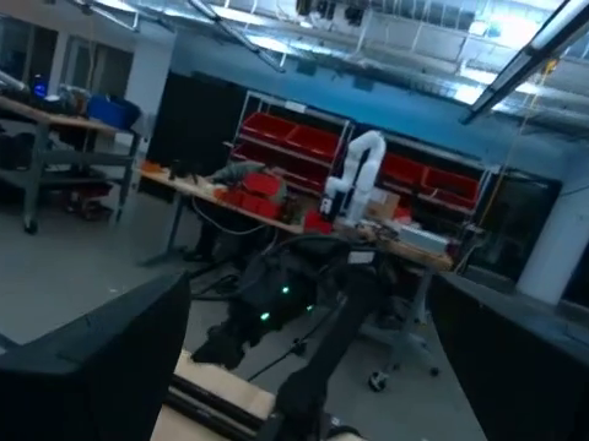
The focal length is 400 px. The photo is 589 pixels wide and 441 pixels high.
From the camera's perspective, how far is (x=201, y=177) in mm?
3497

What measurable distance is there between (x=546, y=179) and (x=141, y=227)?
4820 mm

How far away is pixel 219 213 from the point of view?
3397 millimetres

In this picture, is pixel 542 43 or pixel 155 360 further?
pixel 542 43

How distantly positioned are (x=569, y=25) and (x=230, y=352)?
3.57 meters

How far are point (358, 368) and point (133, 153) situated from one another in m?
3.06

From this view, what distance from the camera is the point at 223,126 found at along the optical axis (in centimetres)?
437.5

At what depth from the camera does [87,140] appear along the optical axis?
146.37 inches

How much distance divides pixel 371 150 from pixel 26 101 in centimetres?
298.0

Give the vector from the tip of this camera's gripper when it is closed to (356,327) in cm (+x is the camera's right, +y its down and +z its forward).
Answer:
(10.8, 18.0, 63.2)

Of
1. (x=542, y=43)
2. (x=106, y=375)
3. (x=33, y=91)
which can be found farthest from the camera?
(x=33, y=91)

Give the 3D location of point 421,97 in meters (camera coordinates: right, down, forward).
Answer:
(1.560, -1.518, 4.937)

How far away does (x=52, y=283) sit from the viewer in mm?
2678

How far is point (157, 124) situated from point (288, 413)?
4.22 metres

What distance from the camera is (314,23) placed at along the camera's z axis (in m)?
4.50

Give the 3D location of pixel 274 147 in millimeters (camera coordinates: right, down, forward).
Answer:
(-204, -725, 3956)

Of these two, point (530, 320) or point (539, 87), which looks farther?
point (539, 87)

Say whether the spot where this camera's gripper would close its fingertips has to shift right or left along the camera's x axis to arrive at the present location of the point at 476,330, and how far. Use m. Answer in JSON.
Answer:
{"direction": "right", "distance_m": 0.033}

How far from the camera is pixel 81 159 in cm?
364.0

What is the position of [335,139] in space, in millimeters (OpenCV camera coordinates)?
(398, -796, 3904)

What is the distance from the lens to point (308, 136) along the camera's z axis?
12.938ft

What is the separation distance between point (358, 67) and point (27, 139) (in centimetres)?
368.3

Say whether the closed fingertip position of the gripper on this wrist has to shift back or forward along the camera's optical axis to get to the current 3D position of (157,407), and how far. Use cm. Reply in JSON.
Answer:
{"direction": "back", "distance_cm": 2.5}

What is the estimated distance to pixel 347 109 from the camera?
16.472 ft

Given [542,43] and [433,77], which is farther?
[433,77]

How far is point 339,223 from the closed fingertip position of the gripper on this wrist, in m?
2.55

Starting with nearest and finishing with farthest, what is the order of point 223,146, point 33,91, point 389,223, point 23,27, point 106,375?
point 106,375 < point 389,223 < point 33,91 < point 223,146 < point 23,27
